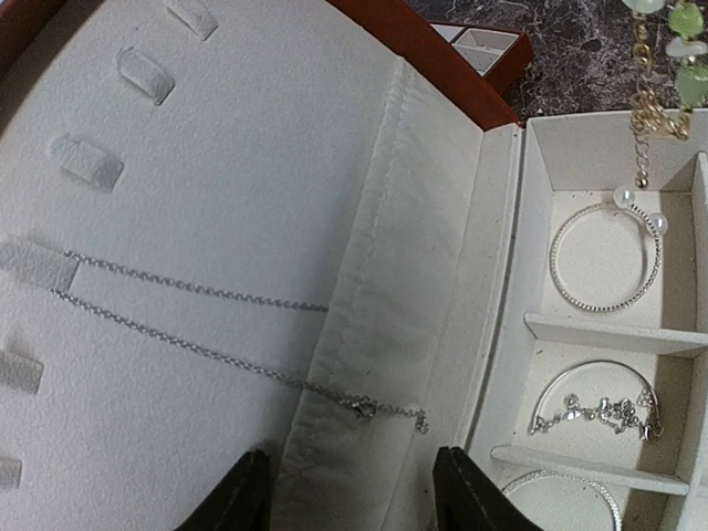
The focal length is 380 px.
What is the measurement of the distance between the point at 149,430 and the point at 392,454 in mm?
79

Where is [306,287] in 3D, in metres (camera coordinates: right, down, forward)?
(-0.011, 0.006, 0.108)

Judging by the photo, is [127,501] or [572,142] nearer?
[127,501]

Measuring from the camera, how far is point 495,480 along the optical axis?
0.143 metres

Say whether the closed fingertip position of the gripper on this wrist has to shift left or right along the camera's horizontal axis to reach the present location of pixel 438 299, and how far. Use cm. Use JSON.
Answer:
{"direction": "right", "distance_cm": 3.2}

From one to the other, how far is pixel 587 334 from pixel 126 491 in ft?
0.556

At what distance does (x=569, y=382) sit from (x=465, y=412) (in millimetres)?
67

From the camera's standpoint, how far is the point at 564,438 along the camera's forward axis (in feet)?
0.454

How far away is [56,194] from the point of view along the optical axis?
0.226 feet

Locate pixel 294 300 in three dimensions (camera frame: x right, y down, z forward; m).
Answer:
(-0.014, 0.009, 0.106)

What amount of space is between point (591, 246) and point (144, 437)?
0.664 ft

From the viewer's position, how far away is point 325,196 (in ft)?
0.374

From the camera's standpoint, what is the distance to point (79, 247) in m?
0.072

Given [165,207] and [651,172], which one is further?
[651,172]

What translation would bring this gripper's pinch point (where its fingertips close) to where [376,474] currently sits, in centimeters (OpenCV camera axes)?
(0.8, 1.5, 2.2)

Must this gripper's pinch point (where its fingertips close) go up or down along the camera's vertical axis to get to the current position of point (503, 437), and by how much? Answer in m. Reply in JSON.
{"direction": "down", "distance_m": 0.019}

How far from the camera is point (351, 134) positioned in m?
0.121

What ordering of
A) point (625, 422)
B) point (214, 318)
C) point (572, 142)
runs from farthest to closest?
point (572, 142) > point (625, 422) > point (214, 318)

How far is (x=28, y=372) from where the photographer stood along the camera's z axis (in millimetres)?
63

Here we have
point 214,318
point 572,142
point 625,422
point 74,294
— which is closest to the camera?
point 74,294

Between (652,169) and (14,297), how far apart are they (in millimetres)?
238

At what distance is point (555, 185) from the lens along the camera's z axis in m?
0.180

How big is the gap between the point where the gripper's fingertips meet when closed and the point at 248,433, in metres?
0.030

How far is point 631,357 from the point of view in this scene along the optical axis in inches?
5.25

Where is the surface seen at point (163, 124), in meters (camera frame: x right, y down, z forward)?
(-0.047, -0.037, 0.085)

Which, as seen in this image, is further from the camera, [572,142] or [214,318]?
[572,142]

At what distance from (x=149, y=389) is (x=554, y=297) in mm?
176
